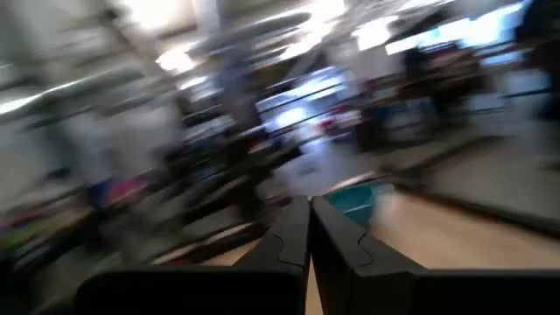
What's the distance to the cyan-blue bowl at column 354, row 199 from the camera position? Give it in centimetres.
65.0
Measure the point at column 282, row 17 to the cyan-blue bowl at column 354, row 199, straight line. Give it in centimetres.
348.8
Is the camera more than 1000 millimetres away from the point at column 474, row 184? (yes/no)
yes
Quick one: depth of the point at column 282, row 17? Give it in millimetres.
3580
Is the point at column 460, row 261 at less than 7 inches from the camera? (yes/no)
no
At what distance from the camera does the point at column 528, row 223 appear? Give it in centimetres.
41.0
